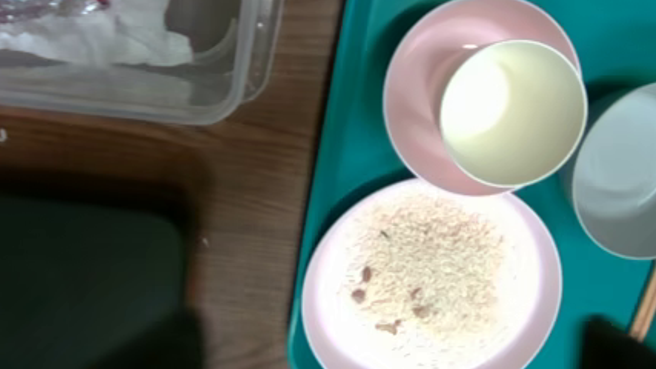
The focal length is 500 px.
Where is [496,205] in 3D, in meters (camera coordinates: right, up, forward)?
(0.118, -0.015, 0.337)

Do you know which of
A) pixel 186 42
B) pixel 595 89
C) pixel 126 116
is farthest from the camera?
pixel 595 89

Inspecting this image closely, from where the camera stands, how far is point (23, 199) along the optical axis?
0.347 meters

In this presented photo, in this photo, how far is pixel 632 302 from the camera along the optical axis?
1.233ft

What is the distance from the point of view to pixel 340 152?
0.336m

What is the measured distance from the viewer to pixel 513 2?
10.27 inches

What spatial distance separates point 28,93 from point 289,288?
20.3cm

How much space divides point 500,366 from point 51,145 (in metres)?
0.352

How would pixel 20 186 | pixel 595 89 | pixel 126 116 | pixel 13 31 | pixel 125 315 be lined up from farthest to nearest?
pixel 125 315 > pixel 20 186 > pixel 595 89 > pixel 13 31 > pixel 126 116

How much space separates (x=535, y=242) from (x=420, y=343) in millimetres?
116

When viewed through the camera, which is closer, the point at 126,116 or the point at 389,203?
the point at 126,116

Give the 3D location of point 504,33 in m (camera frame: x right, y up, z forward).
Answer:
(0.103, 0.088, 0.276)

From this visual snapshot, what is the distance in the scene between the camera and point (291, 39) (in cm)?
31.8

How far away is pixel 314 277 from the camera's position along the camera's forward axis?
1.143 feet

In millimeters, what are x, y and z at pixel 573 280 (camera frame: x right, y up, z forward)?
(191, -75, 370)

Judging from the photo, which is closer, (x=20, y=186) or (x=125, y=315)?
(x=20, y=186)

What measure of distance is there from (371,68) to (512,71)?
3.54 inches

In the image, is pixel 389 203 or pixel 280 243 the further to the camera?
pixel 280 243

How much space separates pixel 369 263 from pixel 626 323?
0.221m

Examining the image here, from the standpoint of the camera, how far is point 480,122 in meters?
0.316

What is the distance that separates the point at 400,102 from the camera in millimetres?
284

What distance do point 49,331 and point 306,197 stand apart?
0.202m

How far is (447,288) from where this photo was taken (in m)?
0.361
